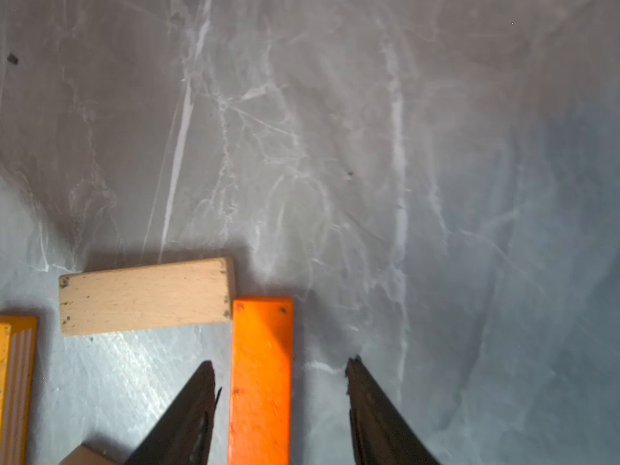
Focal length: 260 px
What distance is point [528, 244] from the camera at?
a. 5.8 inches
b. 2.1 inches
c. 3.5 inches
a

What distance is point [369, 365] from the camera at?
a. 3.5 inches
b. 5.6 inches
b

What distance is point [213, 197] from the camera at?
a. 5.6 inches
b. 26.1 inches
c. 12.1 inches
a

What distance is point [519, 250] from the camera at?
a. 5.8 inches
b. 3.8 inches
a

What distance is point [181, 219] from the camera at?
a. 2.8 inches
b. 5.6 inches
b

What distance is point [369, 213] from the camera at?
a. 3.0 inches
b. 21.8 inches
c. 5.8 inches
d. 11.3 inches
c

